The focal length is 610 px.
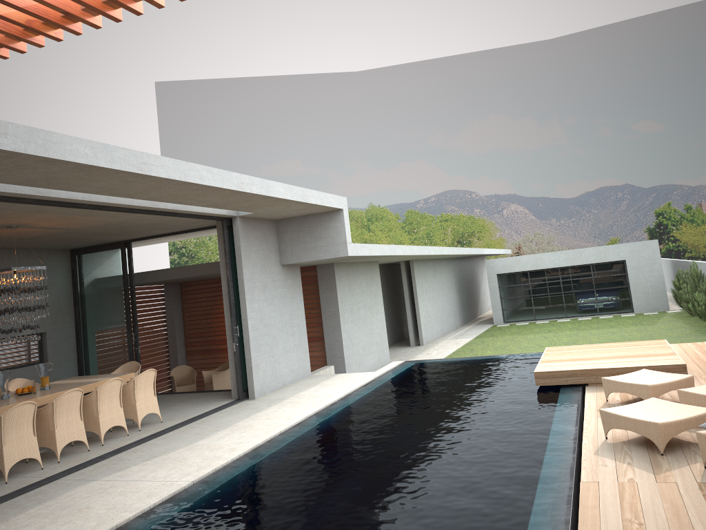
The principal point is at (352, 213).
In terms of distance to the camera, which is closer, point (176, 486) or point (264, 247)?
point (176, 486)

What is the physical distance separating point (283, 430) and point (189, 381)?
24.5 ft

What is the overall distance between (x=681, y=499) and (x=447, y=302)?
20.9 m

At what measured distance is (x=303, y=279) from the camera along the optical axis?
50.6 feet

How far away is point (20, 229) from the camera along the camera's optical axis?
9.62 meters

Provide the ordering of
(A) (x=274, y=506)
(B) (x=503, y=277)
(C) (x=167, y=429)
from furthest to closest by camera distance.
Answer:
(B) (x=503, y=277) → (C) (x=167, y=429) → (A) (x=274, y=506)

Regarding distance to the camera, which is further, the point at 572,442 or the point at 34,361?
the point at 34,361

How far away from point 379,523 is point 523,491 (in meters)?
1.25

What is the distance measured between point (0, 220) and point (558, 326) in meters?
19.4

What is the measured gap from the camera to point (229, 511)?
5368mm

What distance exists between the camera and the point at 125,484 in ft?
21.4

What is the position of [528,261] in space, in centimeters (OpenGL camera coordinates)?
(740, -200, -2571)

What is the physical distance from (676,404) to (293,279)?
8.04 metres

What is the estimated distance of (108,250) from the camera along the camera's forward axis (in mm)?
13133

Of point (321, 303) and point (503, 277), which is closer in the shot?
point (321, 303)

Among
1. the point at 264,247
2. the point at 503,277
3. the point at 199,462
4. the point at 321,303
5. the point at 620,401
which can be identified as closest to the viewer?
the point at 199,462

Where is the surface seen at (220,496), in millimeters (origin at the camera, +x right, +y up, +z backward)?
(-1260, -2682, -5785)

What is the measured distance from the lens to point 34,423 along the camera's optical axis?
24.6ft

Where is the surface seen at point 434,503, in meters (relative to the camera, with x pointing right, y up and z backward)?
(0.66, -2.37, -4.98)

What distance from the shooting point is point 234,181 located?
328 inches

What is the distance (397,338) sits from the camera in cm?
2318

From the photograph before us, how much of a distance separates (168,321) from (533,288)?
15.6m

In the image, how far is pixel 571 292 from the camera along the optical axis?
82.4 ft
